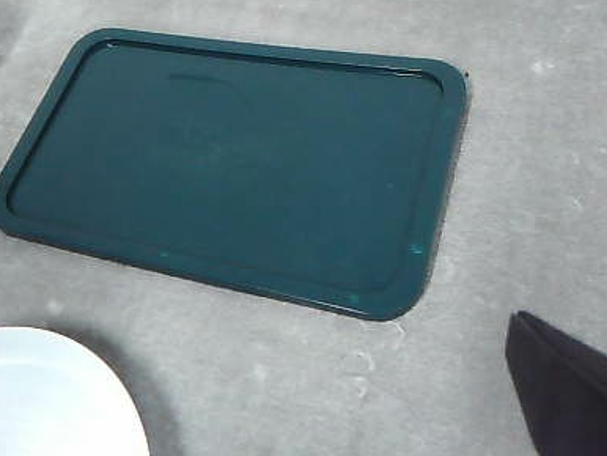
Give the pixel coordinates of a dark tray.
[233, 170]
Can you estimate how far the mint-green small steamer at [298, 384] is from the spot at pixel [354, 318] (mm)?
Mint-green small steamer not found.
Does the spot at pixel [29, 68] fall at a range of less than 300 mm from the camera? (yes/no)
No.
